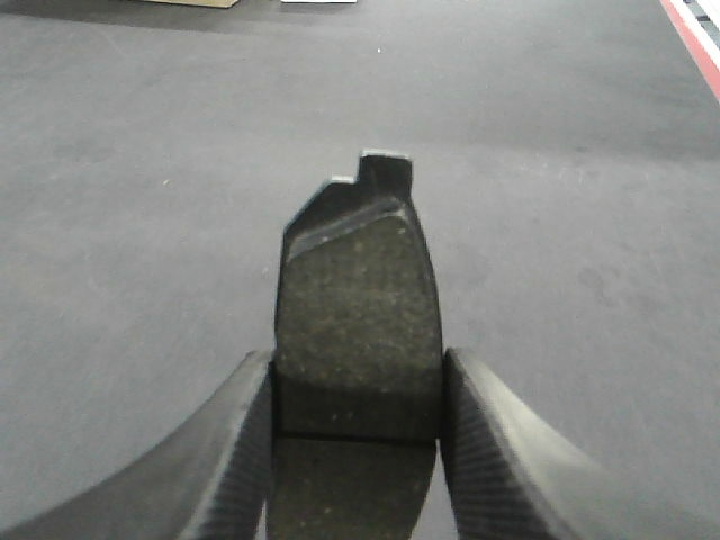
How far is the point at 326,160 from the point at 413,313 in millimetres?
522

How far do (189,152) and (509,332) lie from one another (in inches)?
16.02

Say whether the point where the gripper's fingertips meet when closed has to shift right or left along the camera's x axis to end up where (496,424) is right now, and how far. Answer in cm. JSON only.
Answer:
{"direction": "right", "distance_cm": 2.1}

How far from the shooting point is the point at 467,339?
42.1 cm

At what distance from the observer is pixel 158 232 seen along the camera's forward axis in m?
0.521

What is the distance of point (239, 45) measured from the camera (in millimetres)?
875

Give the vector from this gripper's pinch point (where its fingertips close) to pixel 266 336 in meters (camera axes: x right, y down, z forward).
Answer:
(-0.071, 0.035, 0.303)

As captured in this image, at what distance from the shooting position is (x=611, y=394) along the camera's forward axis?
384 mm

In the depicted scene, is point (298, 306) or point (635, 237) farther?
point (635, 237)

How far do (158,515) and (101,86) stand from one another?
81.7 centimetres

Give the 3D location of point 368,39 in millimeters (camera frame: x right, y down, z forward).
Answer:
(15, -340, 893)

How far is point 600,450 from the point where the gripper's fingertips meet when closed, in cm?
29.3

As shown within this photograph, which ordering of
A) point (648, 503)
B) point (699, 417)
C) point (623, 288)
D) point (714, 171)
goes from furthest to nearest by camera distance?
point (714, 171)
point (623, 288)
point (699, 417)
point (648, 503)

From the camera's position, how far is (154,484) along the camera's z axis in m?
0.070

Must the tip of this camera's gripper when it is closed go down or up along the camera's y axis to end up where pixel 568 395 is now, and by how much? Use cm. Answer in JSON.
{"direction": "down", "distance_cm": 6.8}

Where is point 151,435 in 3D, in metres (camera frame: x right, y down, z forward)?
(-0.135, 0.119, 0.363)

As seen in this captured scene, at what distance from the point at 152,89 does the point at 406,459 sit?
0.751 m

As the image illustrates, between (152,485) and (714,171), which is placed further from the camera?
(714,171)

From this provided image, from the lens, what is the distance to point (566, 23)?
938 mm

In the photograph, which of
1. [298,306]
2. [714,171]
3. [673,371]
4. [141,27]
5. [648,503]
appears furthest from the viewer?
[141,27]

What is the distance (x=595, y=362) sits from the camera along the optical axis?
0.404m

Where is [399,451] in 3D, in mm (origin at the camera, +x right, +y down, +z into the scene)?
(8, 41, 114)

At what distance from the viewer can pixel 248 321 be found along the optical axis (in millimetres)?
435

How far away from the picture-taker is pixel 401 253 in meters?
0.107

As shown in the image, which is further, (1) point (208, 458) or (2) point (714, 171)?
(2) point (714, 171)

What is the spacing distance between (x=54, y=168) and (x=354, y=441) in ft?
1.992

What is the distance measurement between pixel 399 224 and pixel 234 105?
661 millimetres
